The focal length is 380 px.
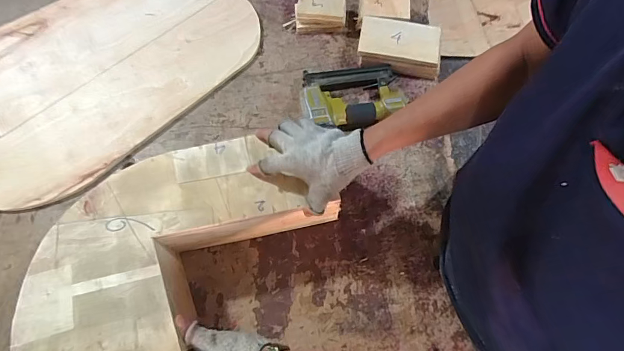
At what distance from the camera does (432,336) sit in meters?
0.59

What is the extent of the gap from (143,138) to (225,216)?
284 millimetres

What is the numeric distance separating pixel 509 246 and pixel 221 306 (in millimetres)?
444

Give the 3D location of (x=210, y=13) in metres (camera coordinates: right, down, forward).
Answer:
(-0.223, -0.357, 0.826)

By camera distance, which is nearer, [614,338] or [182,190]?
[614,338]

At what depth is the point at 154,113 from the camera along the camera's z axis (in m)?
0.73

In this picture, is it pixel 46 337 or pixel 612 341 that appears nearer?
pixel 612 341

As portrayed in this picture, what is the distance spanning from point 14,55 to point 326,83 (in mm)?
651

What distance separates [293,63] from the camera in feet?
2.58

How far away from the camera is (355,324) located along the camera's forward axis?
23.49 inches

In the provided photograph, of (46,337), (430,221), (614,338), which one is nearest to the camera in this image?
(614,338)

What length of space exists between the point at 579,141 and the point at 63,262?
61.0cm

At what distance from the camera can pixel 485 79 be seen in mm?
455

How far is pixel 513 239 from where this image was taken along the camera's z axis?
34.5cm

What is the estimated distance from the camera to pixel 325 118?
2.220 ft

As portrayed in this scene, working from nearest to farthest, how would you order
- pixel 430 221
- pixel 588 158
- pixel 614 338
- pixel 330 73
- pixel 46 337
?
pixel 614 338 < pixel 588 158 < pixel 46 337 < pixel 430 221 < pixel 330 73

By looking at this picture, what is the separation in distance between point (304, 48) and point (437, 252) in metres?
0.49

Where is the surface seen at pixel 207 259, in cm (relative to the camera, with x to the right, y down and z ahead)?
(-17.5, 14.1, 63.5)

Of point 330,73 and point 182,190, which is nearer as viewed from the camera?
point 182,190

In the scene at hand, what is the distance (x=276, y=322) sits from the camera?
59.7 cm

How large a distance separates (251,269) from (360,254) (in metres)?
0.18

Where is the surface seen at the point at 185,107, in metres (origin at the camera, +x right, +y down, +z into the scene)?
(-0.248, -0.134, 0.740)

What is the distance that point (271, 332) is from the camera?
0.59 metres
